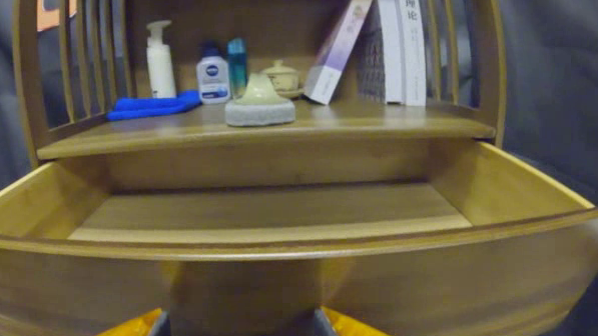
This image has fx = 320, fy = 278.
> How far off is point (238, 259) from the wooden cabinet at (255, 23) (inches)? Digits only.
23.4
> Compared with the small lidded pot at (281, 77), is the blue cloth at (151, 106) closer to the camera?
yes
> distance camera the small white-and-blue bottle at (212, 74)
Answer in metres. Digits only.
0.572
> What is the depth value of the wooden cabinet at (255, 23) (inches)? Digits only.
22.8
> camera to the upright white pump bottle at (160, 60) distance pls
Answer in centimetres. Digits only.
51.3
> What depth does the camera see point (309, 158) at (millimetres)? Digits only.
443
